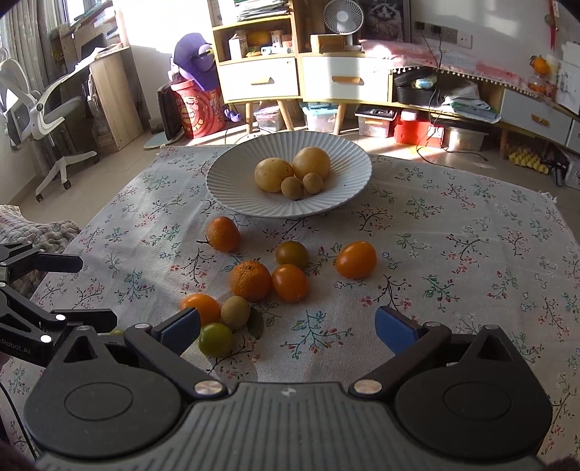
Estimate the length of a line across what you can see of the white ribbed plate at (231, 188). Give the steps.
True size ~ 20.3 cm
Edges: (205, 181), (372, 169)
Size in the image = sqrt((372 - 205)**2 + (181 - 169)**2) = 167 px
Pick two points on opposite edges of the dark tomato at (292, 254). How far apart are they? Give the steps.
True size ~ 3.1 cm
Edges: (275, 251), (308, 257)
Size in the image = sqrt((308 - 275)**2 + (257 - 251)**2) = 34 px
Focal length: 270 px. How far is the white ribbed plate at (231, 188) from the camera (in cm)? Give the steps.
Depth = focal length * true size / size in the image = 270 * 20.3 / 167 = 32.8 cm
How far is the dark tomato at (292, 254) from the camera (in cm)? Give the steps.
Depth = focal length * true size / size in the image = 270 * 3.1 / 34 = 24.6 cm
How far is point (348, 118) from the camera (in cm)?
116.6
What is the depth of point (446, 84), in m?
0.857
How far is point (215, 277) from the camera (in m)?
0.264
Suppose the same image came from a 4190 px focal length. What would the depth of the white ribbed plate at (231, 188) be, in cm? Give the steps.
Depth = focal length * true size / size in the image = 4190 * 20.3 / 167 = 509.3 cm
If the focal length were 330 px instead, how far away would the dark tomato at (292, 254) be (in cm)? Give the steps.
Depth = focal length * true size / size in the image = 330 * 3.1 / 34 = 30.1 cm
